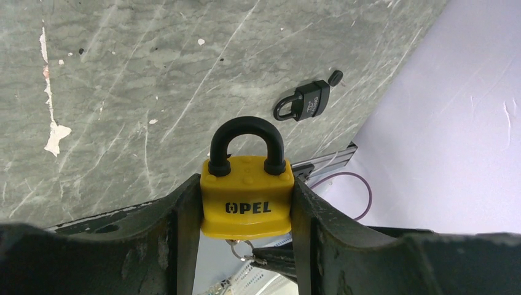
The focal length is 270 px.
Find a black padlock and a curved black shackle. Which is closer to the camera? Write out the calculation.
Black padlock: pixel (308, 101), depth ~ 38.0 cm
Curved black shackle: pixel (243, 125), depth ~ 11.5 cm
Comparison: 11.5 < 38.0
Answer: curved black shackle
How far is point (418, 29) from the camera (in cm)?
49.1
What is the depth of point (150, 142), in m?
0.29
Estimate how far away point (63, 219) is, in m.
0.29
